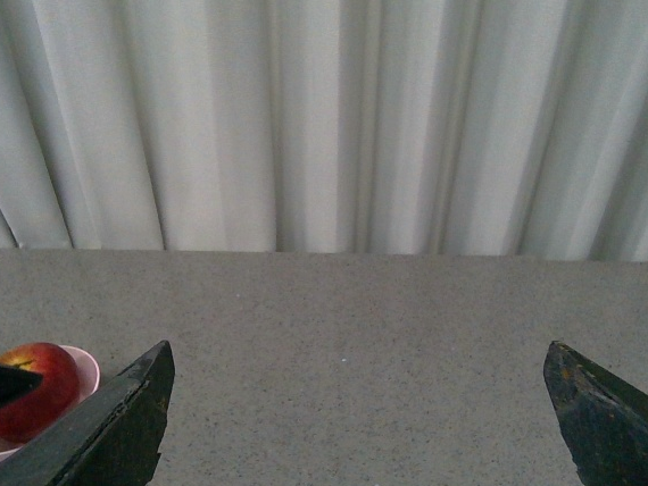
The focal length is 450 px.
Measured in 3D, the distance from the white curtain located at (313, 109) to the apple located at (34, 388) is 43.9 cm.
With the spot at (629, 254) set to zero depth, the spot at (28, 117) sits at -11.0 cm.
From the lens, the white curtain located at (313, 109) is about 59.8 cm away.
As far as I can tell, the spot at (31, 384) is 34.6 cm from the camera.
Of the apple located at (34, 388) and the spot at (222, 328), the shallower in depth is the apple located at (34, 388).
